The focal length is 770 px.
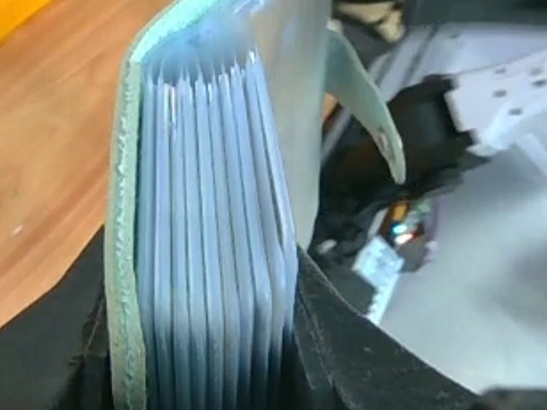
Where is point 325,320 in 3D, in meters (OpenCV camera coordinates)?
(0.006, 0.015, 0.100)

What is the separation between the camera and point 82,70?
59.3cm

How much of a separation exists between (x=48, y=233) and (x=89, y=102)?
11.6cm

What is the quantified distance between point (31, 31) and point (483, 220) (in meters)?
0.52

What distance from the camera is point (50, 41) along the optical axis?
0.58m

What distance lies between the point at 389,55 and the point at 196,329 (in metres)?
0.79

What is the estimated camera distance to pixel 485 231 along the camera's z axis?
847 millimetres

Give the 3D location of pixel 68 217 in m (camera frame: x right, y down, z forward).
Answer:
(-0.148, 0.009, 0.544)

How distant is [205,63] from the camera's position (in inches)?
4.58

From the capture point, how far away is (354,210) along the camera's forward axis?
0.71 m

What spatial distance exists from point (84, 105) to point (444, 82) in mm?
286

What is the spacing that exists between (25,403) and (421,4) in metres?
0.12

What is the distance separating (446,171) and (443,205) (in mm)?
186

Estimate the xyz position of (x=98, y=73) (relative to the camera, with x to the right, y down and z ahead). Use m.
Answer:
(-0.141, -0.105, 0.602)

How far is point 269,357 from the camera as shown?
0.10 meters

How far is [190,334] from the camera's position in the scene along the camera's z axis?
9.3 centimetres

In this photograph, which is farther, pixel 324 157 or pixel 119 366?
pixel 324 157

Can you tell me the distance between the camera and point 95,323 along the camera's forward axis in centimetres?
9.6

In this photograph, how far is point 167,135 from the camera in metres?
0.10
